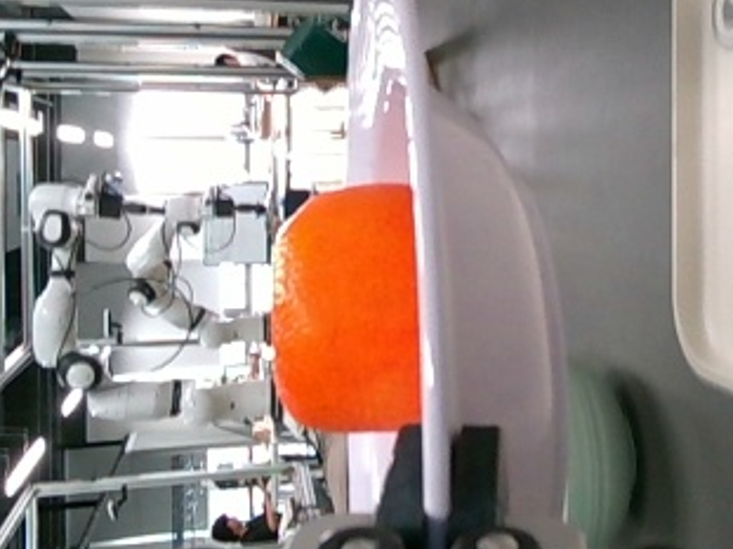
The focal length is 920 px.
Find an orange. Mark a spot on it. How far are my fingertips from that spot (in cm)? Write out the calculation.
Where the fingertips would meet: pixel (432, 502), depth ≈ 16.4 cm
Orange: pixel (347, 255), depth ≈ 22.0 cm
Ahead = object depth − fingertip depth = 22.0 − 16.4 = 5.6 cm
Right of the fingertips ≈ -2.4 cm
Down from the fingertips ≈ -3.9 cm
Distance = √(ahead² + right² + down²) = √(5.6² + (-2.4)² + (-3.9)²) = 7.2 cm
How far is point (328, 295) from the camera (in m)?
0.22
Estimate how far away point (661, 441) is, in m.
0.50
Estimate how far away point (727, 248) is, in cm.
43.1
